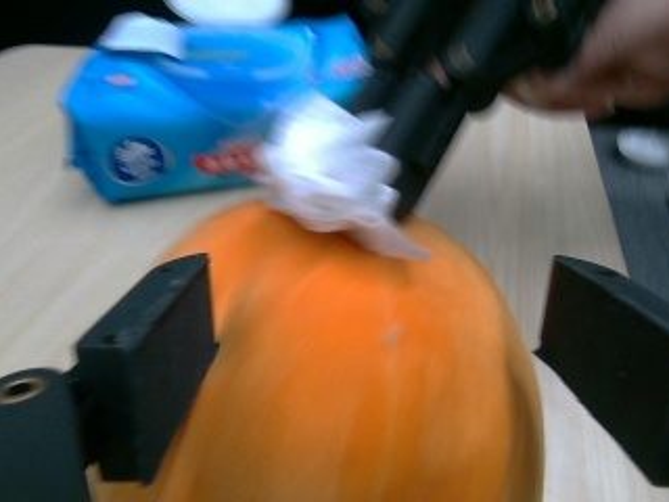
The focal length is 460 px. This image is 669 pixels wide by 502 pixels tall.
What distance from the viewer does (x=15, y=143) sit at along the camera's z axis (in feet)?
1.158

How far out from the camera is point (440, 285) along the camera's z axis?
119mm

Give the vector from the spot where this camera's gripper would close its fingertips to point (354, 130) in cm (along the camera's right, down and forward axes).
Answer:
(-0.5, -3.9, 0.4)

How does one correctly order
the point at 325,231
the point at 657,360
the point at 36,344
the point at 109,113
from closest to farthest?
the point at 657,360, the point at 325,231, the point at 36,344, the point at 109,113

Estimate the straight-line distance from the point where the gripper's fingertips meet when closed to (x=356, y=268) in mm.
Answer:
6

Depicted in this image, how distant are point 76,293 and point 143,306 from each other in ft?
0.645

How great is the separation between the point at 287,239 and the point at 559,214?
208mm

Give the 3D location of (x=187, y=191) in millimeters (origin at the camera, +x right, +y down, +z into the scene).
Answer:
(-94, -38, 290)

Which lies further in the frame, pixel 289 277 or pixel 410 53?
pixel 410 53

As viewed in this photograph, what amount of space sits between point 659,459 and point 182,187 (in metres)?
0.268

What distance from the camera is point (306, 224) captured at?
4.55 inches

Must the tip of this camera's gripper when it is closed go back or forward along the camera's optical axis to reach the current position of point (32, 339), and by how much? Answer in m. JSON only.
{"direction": "forward", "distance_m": 0.102}

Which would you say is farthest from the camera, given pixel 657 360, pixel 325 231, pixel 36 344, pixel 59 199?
pixel 59 199

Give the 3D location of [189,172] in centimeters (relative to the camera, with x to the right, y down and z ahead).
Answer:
(-8.8, -4.8, 27.6)

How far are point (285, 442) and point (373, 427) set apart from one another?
0.019 meters

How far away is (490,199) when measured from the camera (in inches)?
11.05

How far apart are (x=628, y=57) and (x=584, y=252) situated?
10.9 centimetres

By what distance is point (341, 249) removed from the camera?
0.390 ft

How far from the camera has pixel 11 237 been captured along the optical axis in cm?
27.0

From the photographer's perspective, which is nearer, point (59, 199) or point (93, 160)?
point (93, 160)

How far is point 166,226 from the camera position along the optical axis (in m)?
0.272

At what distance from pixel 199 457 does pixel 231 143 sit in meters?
0.215

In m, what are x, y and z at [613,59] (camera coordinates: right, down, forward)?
(0.105, -0.072, 0.168)

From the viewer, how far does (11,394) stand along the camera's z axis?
0.059 metres

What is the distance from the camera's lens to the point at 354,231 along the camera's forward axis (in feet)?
0.380

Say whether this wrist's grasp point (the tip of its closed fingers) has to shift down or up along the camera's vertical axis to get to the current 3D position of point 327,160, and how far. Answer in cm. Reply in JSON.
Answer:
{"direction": "up", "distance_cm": 3.0}
